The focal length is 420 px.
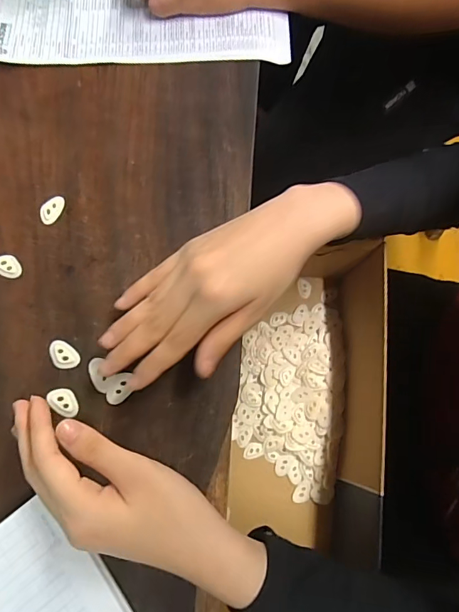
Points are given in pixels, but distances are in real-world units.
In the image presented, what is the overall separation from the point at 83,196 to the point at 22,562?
0.274 m

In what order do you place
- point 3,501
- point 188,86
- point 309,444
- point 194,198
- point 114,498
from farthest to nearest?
1. point 309,444
2. point 188,86
3. point 194,198
4. point 3,501
5. point 114,498

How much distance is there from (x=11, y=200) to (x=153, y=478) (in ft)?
0.863

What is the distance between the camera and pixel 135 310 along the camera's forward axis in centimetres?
29.5

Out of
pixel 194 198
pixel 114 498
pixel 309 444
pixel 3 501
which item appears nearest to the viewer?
pixel 114 498

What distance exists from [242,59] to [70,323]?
29.0 cm

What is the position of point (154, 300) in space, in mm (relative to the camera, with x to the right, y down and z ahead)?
(-52, -4, 293)

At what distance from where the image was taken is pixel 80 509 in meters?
0.234

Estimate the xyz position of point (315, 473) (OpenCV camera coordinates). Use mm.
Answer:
(97, 188, 471)

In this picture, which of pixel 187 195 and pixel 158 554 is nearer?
pixel 158 554

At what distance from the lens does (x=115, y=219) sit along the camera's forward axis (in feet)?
1.158

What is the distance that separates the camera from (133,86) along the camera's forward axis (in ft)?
1.283

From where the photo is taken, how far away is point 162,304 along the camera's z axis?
28.3 cm

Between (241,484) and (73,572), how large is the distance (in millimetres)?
242

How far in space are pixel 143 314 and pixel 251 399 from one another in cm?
24.3

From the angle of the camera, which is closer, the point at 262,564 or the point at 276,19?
the point at 262,564

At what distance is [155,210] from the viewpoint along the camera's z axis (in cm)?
35.4

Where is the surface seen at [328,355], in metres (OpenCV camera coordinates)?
(0.116, 0.059, 0.494)

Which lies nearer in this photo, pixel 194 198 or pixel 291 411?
pixel 194 198

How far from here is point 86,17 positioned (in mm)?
412

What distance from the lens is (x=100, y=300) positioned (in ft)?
1.097

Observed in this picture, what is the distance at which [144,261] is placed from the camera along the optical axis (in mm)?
344

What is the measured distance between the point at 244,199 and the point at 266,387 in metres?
0.231
